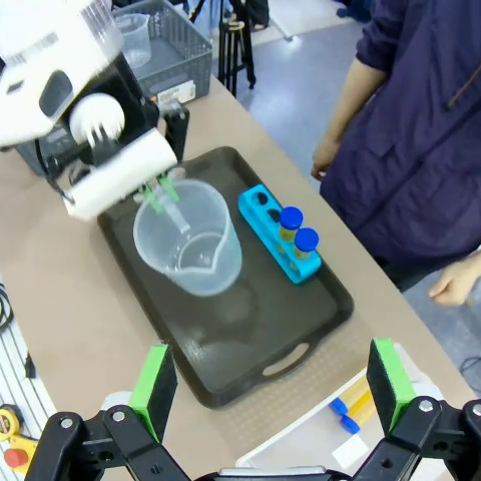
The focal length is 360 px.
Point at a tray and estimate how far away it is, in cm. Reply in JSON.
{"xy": [237, 340], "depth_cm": 55.3}
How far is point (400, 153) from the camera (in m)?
0.580
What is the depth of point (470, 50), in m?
0.401
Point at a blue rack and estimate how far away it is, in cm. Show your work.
Position in the image: (260, 209)
Edges: (246, 191), (311, 275)
Apparent size = sqrt((311 - 246)^2 + (275 - 191)^2) = 106 px
True size: about 17.3 cm
Depth = focal length * true size / apparent size = 360 * 17.3 / 106 = 58.8 cm
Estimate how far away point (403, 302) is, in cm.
60.6
